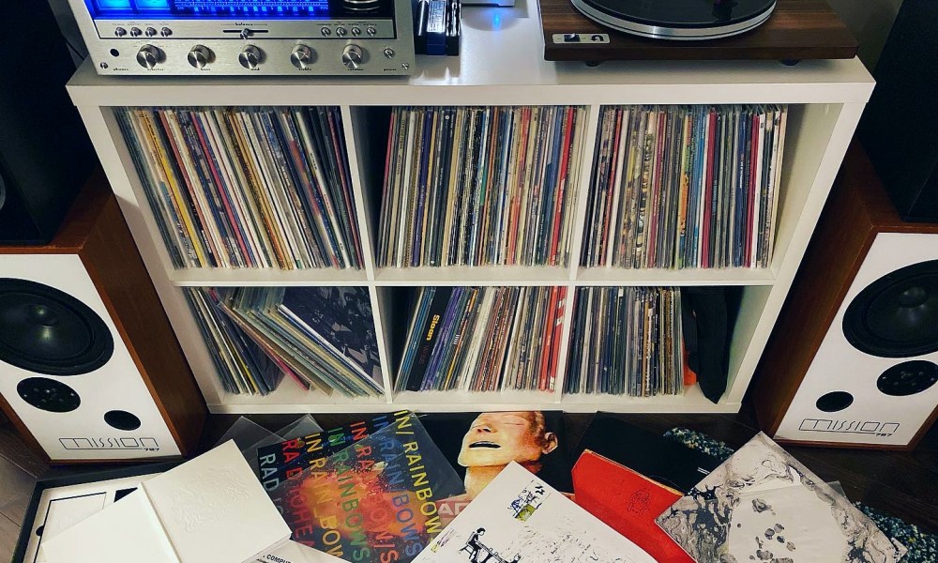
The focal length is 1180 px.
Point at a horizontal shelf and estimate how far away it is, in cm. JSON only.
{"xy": [467, 403], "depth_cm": 239.5}
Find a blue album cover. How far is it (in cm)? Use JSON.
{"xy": [339, 321], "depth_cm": 229.1}
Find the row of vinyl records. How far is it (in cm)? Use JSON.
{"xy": [462, 185], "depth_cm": 209.7}
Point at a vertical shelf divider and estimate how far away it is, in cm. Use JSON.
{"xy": [577, 245], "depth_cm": 212.8}
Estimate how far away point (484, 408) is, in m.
2.396
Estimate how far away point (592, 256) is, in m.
2.189
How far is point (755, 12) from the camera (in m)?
1.909
